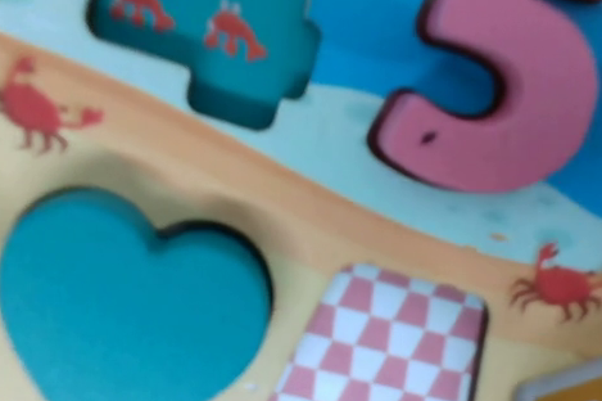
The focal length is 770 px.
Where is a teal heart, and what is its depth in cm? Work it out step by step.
Position in the image: (135, 323)
Opposite edges: (15, 349), (252, 247)
Span in the image = sqrt((252 - 15)^2 + (349 - 247)^2) = 258 px
Actual span ≈ 2.9 cm
Distance from the camera = focal length * actual span / span in the image = 770 * 2.9 / 258 = 8.7 cm
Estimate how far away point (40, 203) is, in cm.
8.7
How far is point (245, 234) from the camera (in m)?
0.093
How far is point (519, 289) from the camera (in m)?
0.099
